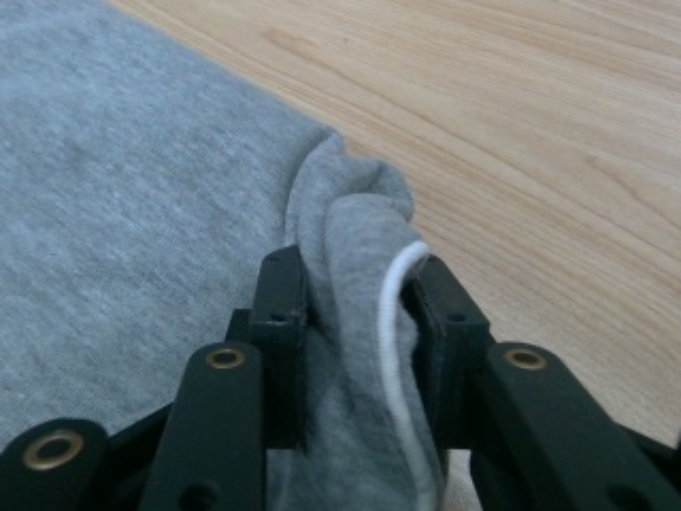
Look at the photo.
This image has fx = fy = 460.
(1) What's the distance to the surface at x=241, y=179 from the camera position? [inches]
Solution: roughly 5.0 inches
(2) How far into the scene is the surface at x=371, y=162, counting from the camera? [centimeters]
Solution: roughly 12.6 centimeters
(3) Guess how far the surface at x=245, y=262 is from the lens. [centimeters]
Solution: roughly 11.1 centimeters
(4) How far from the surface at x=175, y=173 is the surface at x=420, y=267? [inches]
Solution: roughly 3.0 inches
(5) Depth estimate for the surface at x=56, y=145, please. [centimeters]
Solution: roughly 13.1 centimeters
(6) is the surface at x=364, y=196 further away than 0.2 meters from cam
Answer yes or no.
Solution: no
